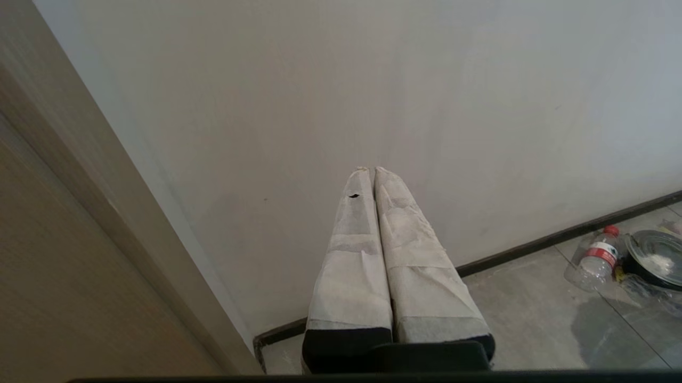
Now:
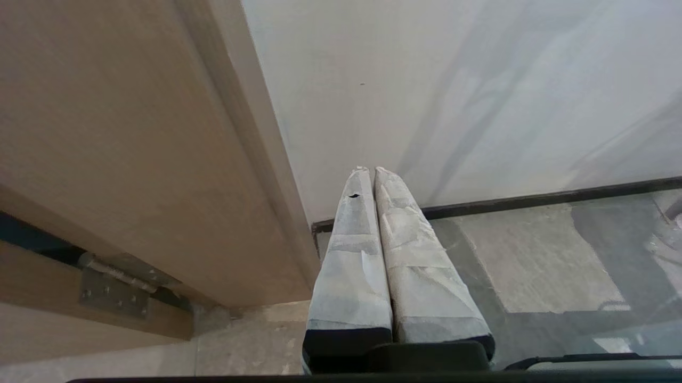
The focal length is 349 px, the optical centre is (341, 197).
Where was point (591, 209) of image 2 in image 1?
[512, 269]
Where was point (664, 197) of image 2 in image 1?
[566, 247]
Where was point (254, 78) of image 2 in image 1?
[147, 215]
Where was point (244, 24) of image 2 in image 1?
[135, 174]
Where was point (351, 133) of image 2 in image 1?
[269, 243]
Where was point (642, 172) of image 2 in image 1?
[539, 228]
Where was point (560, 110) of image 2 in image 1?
[444, 192]
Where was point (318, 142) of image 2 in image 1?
[239, 256]
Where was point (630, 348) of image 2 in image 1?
out of view
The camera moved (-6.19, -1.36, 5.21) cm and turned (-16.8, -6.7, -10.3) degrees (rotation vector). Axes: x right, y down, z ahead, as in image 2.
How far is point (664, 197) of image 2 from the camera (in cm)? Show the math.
In image 1: (566, 247)
Lens distortion: small
Corrected for the turn = (566, 247) rotated by (16.8, 6.7, 10.3) degrees = (620, 191)
Disparity in x = 620 - 664 = -44 px
Pixels from centre = 620 - 341 = 279 px
Depth = (focal length * move right - pixels from centre * move ahead) / disparity = (349 * (-6.19) - 279 * 5.21) / (-44) = (-2160.31 - 1453.59) / (-44) = -3613.9 / (-44) = 82.1 cm
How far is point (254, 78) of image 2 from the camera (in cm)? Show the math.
In image 1: (147, 215)
Lens distortion: small
Corrected for the turn = (147, 215) rotated by (16.8, 6.7, 10.3) degrees = (200, 82)
Disparity in x = 200 - 254 = -54 px
Pixels from centre = 200 - 341 = -141 px
Depth = (focal length * move right - pixels from centre * move ahead) / disparity = (349 * (-6.19) - (-141) * 5.21) / (-54) = (-2160.31 - (-734.61)) / (-54) = -1425.7 / (-54) = 26.4 cm
